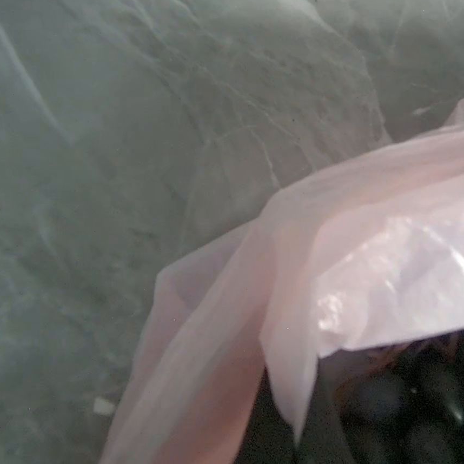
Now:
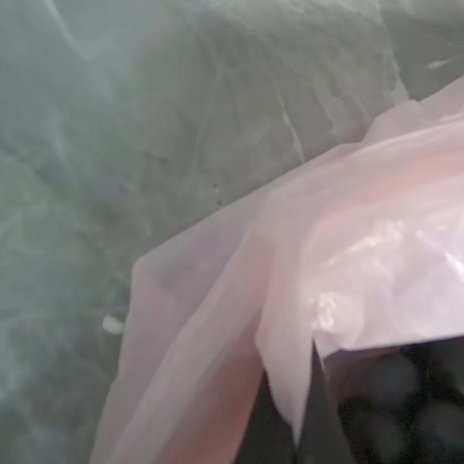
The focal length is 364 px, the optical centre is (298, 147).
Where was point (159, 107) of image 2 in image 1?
[147, 182]
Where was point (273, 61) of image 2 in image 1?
[261, 124]
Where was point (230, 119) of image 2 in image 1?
[219, 186]
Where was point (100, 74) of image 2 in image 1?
[85, 155]
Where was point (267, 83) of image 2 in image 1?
[256, 146]
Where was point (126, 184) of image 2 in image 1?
[114, 263]
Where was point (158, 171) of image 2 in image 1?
[147, 246]
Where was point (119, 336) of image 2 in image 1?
[111, 417]
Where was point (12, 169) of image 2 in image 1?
out of view
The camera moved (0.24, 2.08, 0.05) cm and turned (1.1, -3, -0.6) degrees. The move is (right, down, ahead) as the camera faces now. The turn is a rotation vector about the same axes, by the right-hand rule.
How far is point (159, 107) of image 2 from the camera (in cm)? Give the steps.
In image 1: (147, 182)
Lens distortion: small
Corrected for the turn = (147, 182) rotated by (-1.1, 3, 0.6) degrees = (168, 187)
Disparity in y = 187 - 107 = 80 px
Pixels from centre = 187 - 147 = 40 px
Depth = (focal length * move down - pixels from centre * move ahead) / disparity = (364 * 2.08 - 40 * 0.05) / 80 = (757.12 - 2) / 80 = 755.12 / 80 = 9.4 cm
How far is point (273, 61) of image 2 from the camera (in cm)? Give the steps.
In image 1: (261, 124)
Lens distortion: small, but non-square pixels can throw off triangulation
Depth ≈ 11.5 cm
